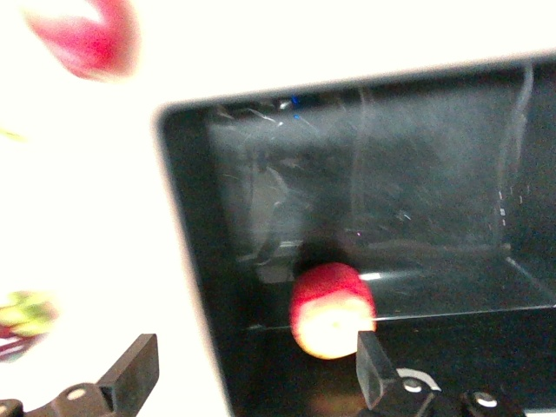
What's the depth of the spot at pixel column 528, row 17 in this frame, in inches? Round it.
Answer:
Around 9 inches
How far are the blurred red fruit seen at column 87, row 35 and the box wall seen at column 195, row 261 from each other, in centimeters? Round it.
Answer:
Around 16 centimeters
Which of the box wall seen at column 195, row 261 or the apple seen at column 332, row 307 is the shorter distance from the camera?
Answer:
The box wall
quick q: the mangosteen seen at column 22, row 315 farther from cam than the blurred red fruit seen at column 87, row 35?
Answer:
Yes
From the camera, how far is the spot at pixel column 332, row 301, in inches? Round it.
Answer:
Around 11 inches
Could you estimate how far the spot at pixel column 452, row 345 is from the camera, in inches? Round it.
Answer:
Around 12 inches
